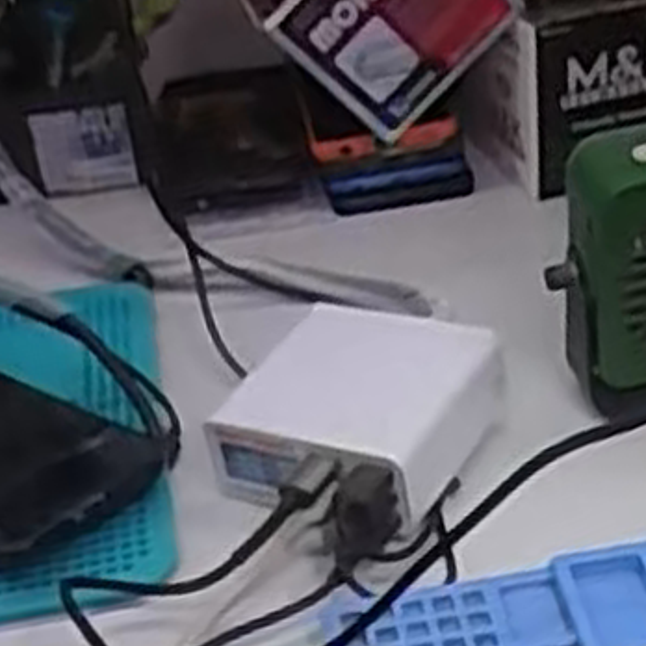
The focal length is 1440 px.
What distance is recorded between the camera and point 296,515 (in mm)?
516

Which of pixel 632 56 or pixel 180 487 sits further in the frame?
pixel 632 56

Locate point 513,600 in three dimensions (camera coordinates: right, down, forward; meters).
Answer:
(0.065, 0.095, 0.487)

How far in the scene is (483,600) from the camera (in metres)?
0.48

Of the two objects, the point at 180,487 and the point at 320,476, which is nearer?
the point at 320,476

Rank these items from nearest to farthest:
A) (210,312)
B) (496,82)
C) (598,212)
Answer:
(598,212) < (210,312) < (496,82)

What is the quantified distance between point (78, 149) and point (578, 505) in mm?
390

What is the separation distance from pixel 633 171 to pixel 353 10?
0.714ft

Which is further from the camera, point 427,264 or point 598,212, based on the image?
point 427,264

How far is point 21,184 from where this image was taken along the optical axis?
0.76 meters

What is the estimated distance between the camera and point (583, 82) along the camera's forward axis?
738 millimetres

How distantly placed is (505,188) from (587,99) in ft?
0.22

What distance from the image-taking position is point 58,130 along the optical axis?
0.81m

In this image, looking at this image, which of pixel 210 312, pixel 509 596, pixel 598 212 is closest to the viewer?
pixel 509 596

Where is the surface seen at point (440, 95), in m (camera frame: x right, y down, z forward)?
(0.061, -0.116, 0.748)

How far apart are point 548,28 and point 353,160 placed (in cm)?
12.1

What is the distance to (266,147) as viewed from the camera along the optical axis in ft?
2.67

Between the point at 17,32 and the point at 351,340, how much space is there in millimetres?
345

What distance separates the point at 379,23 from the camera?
0.72 m

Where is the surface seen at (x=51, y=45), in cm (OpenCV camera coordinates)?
(-14.3, -14.6, 77.8)

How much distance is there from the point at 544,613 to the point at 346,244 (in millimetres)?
327

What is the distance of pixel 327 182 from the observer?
771 millimetres

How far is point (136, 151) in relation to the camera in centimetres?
81.7
